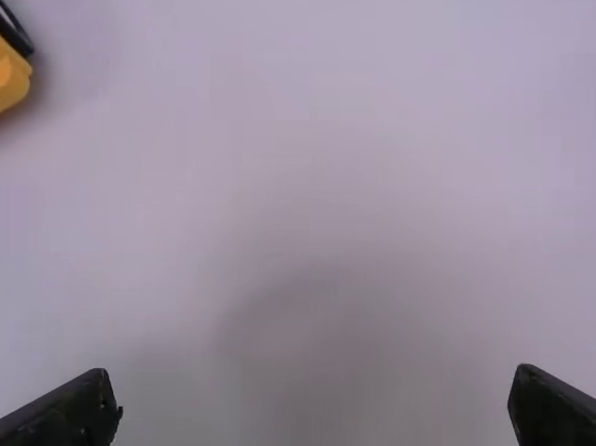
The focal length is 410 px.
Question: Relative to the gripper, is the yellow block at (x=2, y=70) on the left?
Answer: Yes

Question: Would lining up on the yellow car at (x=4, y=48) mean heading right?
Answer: No

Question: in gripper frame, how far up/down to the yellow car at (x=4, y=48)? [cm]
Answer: up by 7.2

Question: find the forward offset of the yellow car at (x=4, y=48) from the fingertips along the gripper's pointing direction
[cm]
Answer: 4.4

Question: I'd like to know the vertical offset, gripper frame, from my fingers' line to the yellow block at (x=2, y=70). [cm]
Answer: up by 6.7

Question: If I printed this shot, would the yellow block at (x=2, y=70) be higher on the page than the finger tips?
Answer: Yes

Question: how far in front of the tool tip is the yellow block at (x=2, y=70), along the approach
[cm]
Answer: 4.3

